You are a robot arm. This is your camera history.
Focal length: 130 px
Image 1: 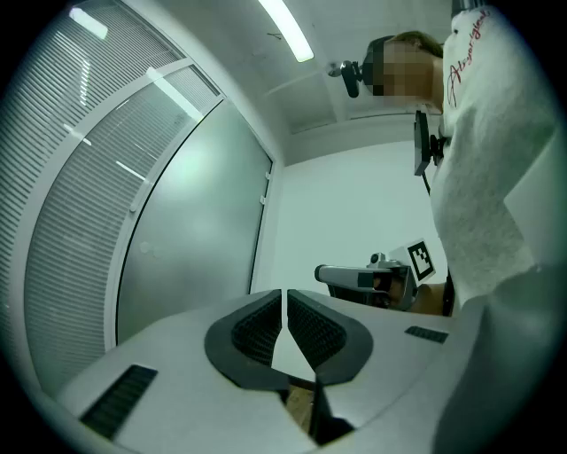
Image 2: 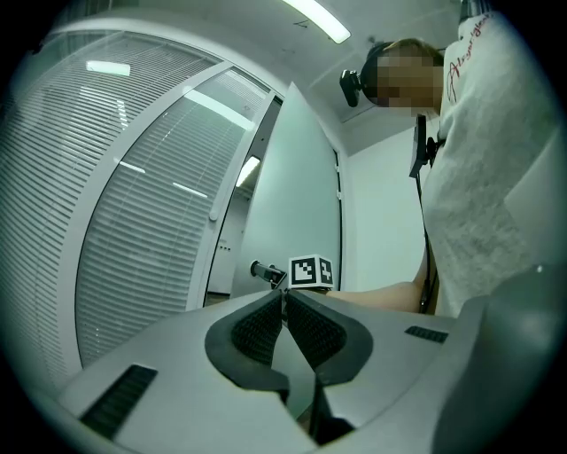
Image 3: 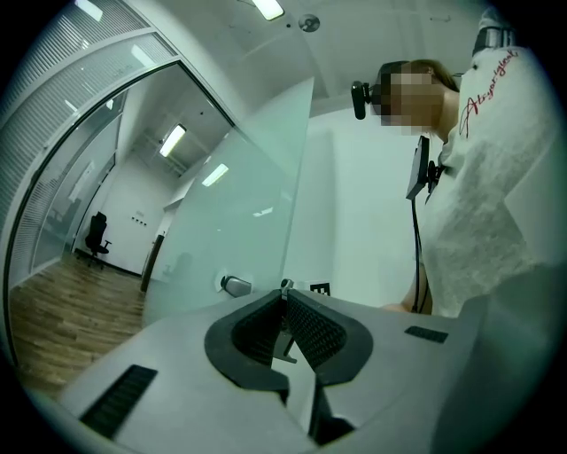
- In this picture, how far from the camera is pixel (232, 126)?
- 3.6 ft
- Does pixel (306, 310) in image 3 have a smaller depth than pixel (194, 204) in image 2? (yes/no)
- yes
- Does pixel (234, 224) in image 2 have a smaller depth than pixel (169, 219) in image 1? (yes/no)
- no
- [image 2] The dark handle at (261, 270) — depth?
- 1.1 ft
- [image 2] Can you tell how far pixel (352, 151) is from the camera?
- 5.2 ft
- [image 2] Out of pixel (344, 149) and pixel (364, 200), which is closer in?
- pixel (364, 200)
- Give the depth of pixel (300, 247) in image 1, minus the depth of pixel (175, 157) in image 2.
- 2.8 ft
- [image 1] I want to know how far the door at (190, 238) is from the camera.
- 2.1 ft
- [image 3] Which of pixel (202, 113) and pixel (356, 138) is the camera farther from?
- pixel (202, 113)
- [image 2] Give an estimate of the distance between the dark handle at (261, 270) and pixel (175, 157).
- 1.7 ft
